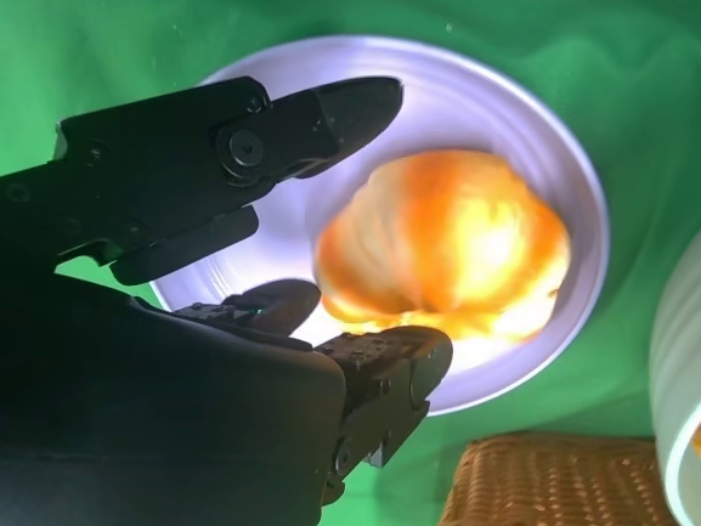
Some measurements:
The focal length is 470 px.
The real-world distance between the spot at pixel x=691, y=205 and the spot at pixel x=360, y=177 is approximately 13.5 cm.
Along the camera's viewing axis, the spot at pixel x=446, y=454 is 30.9 cm out.
Looking through the camera, the spot at pixel x=214, y=35 is about 17.6 cm away.
In terms of distance to the camera, between the spot at pixel x=18, y=136 and the spot at pixel x=547, y=478 the larger belongs to the spot at pixel x=547, y=478.
Looking through the camera, the spot at pixel x=691, y=205 is about 19.0 cm away.
In camera coordinates, the spot at pixel x=71, y=214 has a depth of 6.6 cm.
